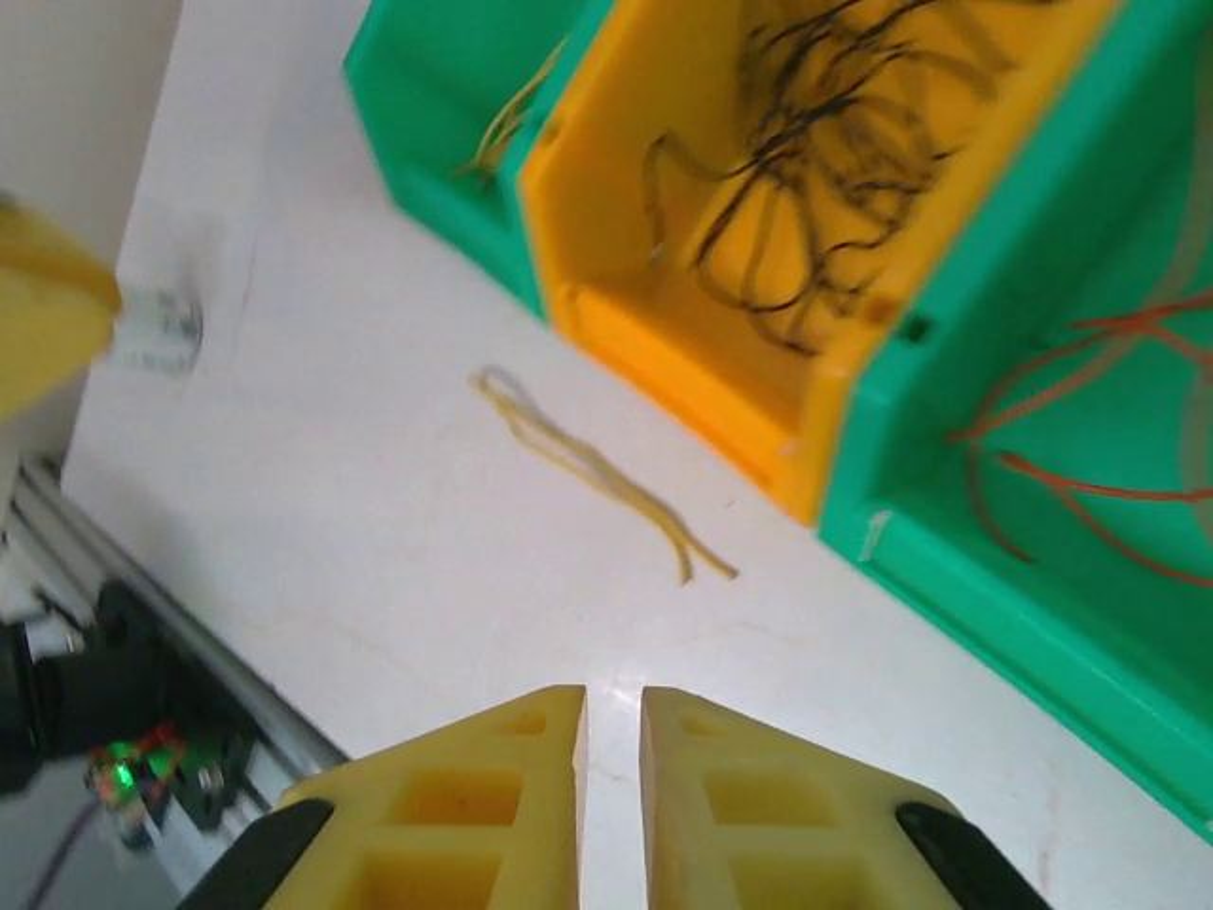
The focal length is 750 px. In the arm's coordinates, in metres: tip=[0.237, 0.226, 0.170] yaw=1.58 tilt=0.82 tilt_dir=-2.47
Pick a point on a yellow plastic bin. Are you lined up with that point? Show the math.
Yellow plastic bin: pixel (658, 114)
Spot straight below the gripper: (899, 635)
Gap right in the image ~ -0.053 m
Gap up in the image ~ 0.159 m
Image right, in the arm's axes = (cos(yaw), sin(yaw)) = (cos(1.58), sin(1.58)) = (-0.009, 1.000)
Image up, in the arm's axes = (-sin(yaw), cos(yaw)) = (-1.000, -0.009)
Move = gap right * image right + gap up * image up = -0.053 * (-0.009, 1.000) + 0.159 * (-1.000, -0.009) = (-0.159, -0.054) m
Goal = tip + move = (0.237, 0.226) + (-0.159, -0.054) = (0.078, 0.172) m
Distance to move = sqrt((-0.159)**2 + (-0.054)**2) = 0.168 m
Lined up (within 0.02 m)? 0.168 >= 0.02, so no
